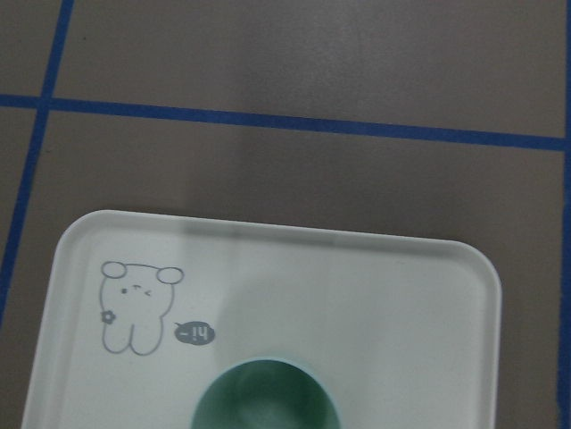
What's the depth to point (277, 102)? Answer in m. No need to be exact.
Approximately 0.31 m.

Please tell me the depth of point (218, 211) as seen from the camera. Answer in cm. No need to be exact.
Its depth is about 30 cm.

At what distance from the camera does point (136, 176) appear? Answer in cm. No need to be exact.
31 cm.

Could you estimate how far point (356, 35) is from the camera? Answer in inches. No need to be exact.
Point (356, 35) sits about 13 in away.

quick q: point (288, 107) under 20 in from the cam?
Yep.

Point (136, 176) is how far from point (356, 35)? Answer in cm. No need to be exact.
They're about 20 cm apart.

